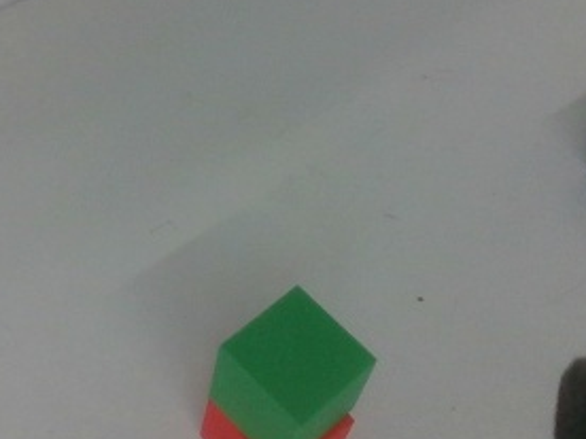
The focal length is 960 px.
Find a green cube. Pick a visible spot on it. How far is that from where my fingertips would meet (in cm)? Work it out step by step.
Where the fingertips would meet: at (278, 437), depth ≈ 11.9 cm
Green cube: at (291, 367), depth ≈ 40.2 cm
Ahead = object depth - fingertip depth = 40.2 - 11.9 = 28.3 cm
Right of the fingertips ≈ 1.5 cm
Down from the fingertips ≈ 3.9 cm
Straight-line distance = sqrt(ahead^2 + right^2 + down^2) = sqrt(28.3^2 + 1.5^2 + 3.9^2) = 28.6 cm
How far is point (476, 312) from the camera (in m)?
0.558
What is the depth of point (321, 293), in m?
0.556
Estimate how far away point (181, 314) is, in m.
0.538
